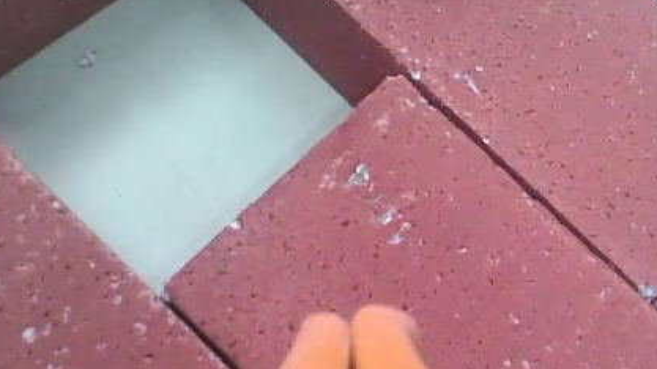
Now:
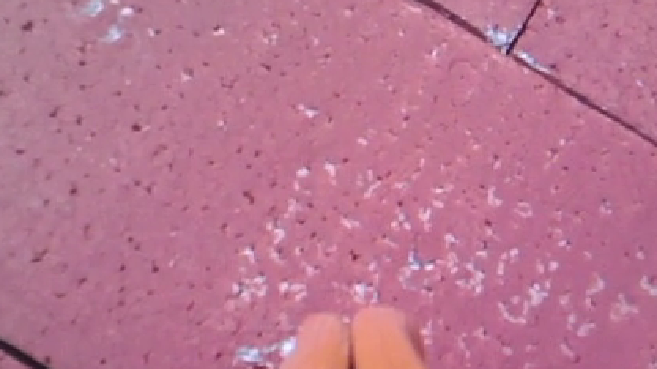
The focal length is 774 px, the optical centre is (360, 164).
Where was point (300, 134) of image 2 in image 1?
[508, 335]
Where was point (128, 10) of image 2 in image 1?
[407, 224]
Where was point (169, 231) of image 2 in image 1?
out of view
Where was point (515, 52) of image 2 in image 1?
out of view
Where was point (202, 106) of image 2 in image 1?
[447, 301]
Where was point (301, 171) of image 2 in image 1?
[506, 362]
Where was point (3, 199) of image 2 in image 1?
hidden
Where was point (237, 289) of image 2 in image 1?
out of view
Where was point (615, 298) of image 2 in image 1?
out of view
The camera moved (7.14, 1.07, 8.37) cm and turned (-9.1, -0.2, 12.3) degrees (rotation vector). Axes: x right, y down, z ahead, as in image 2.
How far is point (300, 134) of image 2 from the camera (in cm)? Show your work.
Match in image 1: (508, 335)
Lens distortion: small
With the camera's turn undone = (508, 335) rotated by (9.1, 0.2, -12.3) degrees = (527, 176)
Parallax in x = 527 - 300 = 227 px
Pixels from centre = 527 - 360 = 167 px
Depth = (focal length * move right - pixels from centre * move ahead) / parallax = (774 * 7.14 - 167 * 8.37) / 227 = (5526.36 - 1397.79) / 227 = 4128.57 / 227 = 18.2 cm
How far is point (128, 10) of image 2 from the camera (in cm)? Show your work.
Match in image 1: (407, 224)
Lens distortion: small
With the camera's turn undone = (407, 224) rotated by (9.1, 0.2, -12.3) degrees = (408, 90)
Parallax in x = 408 - 128 = 280 px
Pixels from centre = 408 - 360 = 48 px
Depth = (focal length * move right - pixels from centre * move ahead) / parallax = (774 * 7.14 - 48 * 8.37) / 280 = (5526.36 - 401.76) / 280 = 5124.6 / 280 = 18.3 cm
